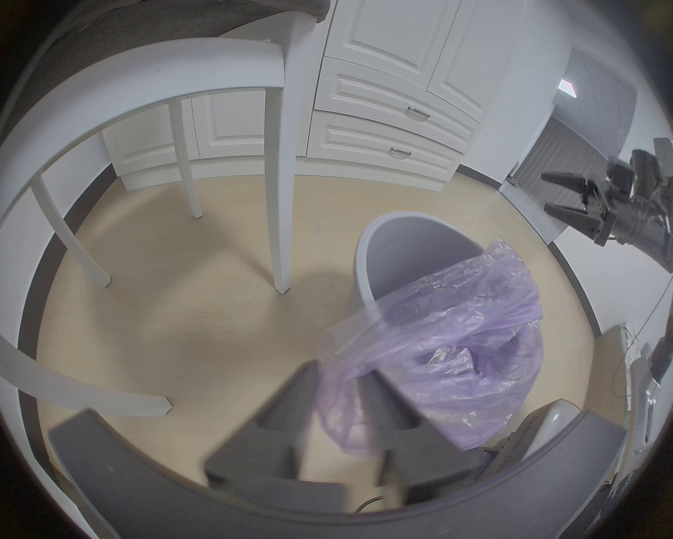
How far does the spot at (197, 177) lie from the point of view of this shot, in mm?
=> Roughly 558 millimetres.
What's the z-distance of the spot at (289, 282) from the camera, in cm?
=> Maybe 37.2 centimetres.
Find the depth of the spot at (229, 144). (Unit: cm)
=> The camera is 49.8 centimetres from the spot at (229, 144).
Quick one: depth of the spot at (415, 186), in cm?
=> Depth: 87.0 centimetres.
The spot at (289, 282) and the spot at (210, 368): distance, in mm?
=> About 226 millimetres.
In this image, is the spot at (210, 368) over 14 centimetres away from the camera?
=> Yes
